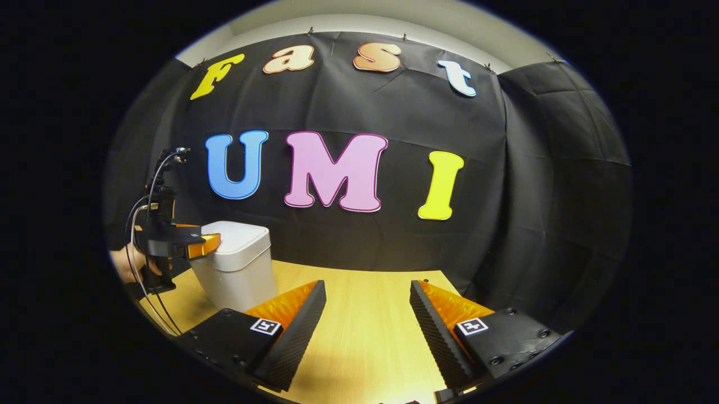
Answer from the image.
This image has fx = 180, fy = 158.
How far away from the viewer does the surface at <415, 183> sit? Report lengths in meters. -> 0.633m
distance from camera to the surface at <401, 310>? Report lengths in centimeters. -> 47.2cm
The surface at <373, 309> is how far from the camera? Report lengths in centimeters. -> 47.5cm
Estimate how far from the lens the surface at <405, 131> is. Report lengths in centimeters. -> 58.3cm
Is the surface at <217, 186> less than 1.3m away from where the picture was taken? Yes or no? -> yes
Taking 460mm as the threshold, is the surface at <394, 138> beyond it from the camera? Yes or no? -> yes
